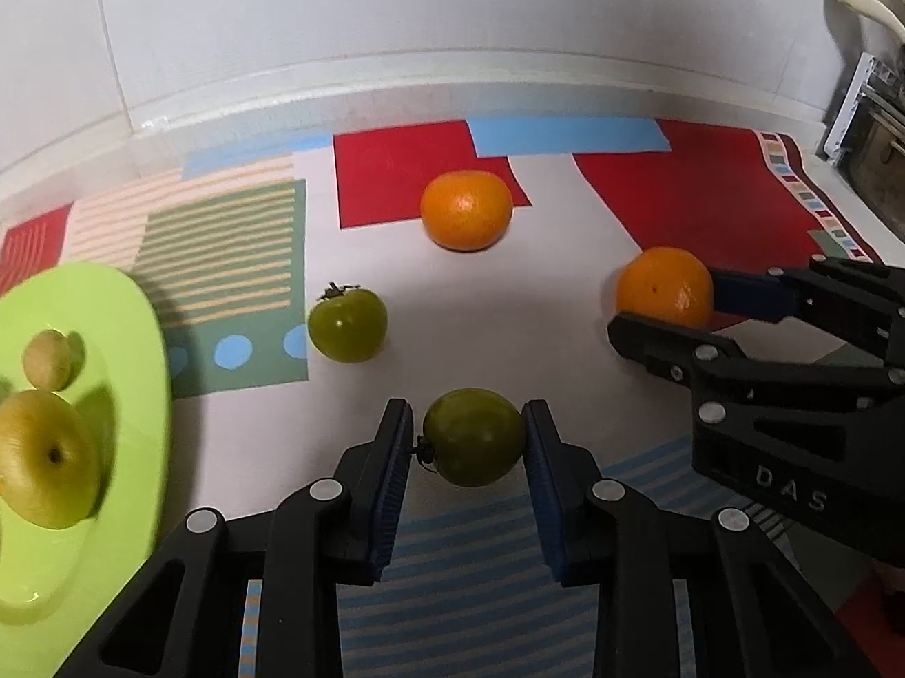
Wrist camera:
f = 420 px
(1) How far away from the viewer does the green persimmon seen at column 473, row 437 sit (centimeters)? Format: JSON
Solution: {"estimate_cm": 10.6}
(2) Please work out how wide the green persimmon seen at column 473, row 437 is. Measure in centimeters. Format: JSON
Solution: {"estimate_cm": 2.8}
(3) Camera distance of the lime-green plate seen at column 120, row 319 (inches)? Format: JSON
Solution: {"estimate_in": 5.5}
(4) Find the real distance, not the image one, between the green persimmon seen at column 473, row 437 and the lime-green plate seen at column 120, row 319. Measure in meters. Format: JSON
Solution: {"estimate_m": 0.159}
